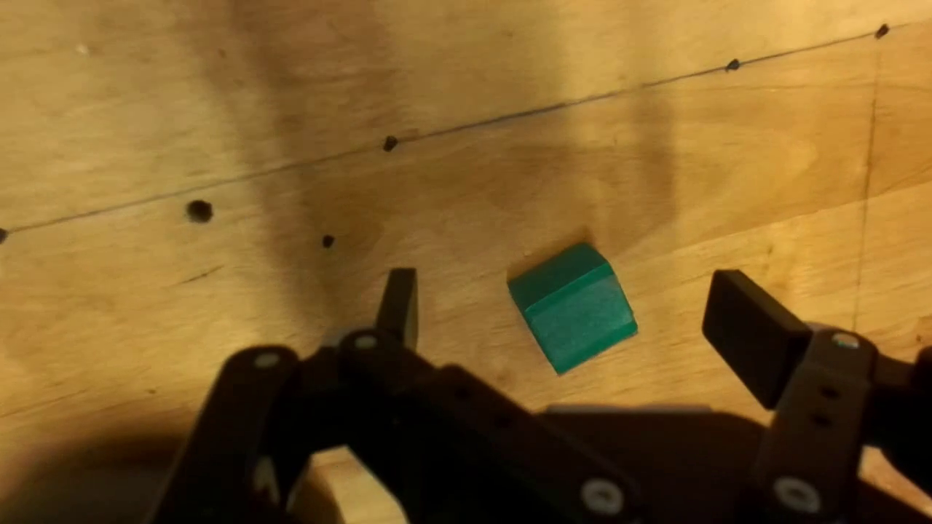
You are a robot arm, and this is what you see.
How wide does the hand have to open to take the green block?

Approx. 4.2 cm

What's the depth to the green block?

Approx. 22.5 cm

